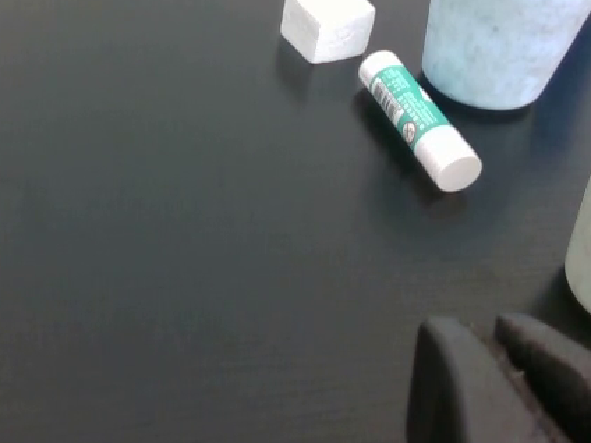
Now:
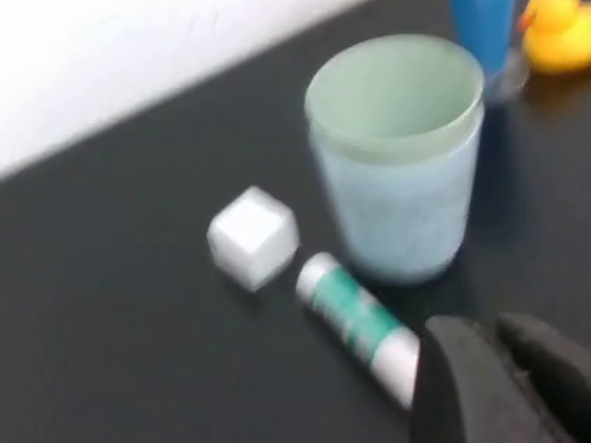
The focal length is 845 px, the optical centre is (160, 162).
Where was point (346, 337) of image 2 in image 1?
[396, 118]
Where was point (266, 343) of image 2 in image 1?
[306, 108]
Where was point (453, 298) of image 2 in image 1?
[511, 135]
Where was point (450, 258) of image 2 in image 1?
[522, 101]
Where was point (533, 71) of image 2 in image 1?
out of view
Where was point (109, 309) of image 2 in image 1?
[155, 35]
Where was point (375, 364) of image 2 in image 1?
[419, 146]
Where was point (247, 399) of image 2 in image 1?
[270, 141]
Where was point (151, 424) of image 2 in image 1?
[165, 128]
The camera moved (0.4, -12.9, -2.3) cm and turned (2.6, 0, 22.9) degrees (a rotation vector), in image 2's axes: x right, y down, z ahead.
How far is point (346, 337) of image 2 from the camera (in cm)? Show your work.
Same point in image 1: (396, 118)
Lens distortion: small
Corrected for the turn = (396, 118) rotated by (-2.6, 0, -22.9) degrees = (367, 67)
Parallax in y = 67 - 337 = -270 px
Pixels from centre = 67 - 162 = -95 px
Depth = (focal length · move down - pixels from centre · move ahead) / parallax = (845 · (-12.9) - (-95) · (-2.3)) / (-270) = (-10900.5 - 218.5) / (-270) = -11119 / (-270) = 41.2 cm
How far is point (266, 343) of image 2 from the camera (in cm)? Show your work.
Same point in image 1: (306, 108)
Lens distortion: small
Corrected for the turn = (306, 108) rotated by (-2.6, 0, -22.9) degrees = (281, 93)
Parallax in y = 93 - 343 = -250 px
Pixels from centre = 93 - 162 = -69 px
Depth = (focal length · move down - pixels from centre · move ahead) / parallax = (845 · (-12.9) - (-69) · (-2.3)) / (-250) = (-10900.5 - 158.7) / (-250) = -11059.2 / (-250) = 44.2 cm
